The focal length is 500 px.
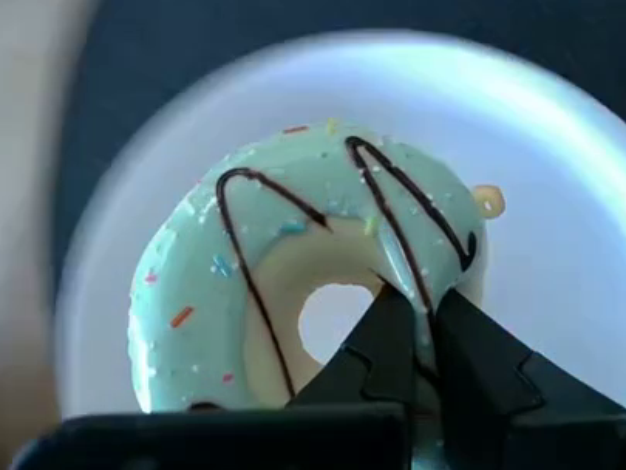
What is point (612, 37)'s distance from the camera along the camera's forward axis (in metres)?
0.139

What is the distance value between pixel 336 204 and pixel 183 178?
0.097m

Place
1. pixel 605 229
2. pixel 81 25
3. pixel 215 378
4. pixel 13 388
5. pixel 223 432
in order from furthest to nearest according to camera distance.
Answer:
pixel 13 388
pixel 81 25
pixel 605 229
pixel 215 378
pixel 223 432

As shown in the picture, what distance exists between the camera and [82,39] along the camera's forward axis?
0.625 ft

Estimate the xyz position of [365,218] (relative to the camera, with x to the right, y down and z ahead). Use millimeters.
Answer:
(10, -3, 98)

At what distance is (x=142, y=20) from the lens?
0.182m

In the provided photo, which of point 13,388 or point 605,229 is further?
point 13,388

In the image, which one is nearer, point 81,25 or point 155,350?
point 155,350

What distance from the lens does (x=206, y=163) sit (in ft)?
0.585

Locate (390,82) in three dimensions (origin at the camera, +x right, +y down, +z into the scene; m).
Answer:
(0.024, -0.047, 0.151)

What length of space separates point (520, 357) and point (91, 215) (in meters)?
0.168

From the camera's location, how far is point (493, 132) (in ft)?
0.478

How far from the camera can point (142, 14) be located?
7.14 inches

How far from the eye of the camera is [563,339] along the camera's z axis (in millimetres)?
150

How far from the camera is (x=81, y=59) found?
0.621 feet

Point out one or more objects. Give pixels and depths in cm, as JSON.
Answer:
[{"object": "mint-green donut", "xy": [306, 255], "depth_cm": 10.4}]

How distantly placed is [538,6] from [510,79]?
2.5 centimetres

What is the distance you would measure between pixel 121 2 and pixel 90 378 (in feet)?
0.448
